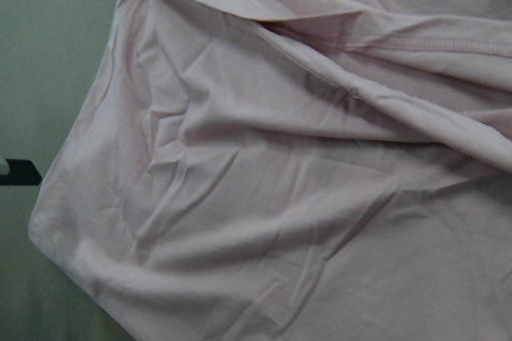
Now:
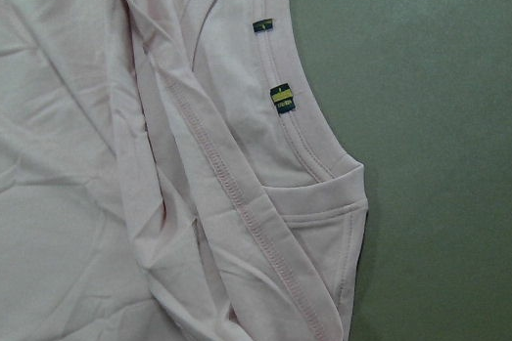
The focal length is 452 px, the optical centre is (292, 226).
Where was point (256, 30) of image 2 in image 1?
out of view
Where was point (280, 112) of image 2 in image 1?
out of view
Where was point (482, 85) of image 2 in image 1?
out of view
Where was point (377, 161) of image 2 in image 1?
out of view
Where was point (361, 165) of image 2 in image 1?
out of view
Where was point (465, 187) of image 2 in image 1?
out of view
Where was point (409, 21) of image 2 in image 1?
out of view
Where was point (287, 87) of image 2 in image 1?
out of view
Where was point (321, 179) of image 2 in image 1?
out of view
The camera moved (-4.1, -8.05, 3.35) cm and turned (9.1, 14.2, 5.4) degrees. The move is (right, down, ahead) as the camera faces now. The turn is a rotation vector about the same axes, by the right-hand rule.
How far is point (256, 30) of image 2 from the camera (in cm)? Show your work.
Match in image 1: out of view, so can't triangulate
Depth by eye: about 27.8 cm
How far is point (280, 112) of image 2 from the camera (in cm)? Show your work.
Match in image 1: out of view, so can't triangulate
Depth by eye: about 26.8 cm
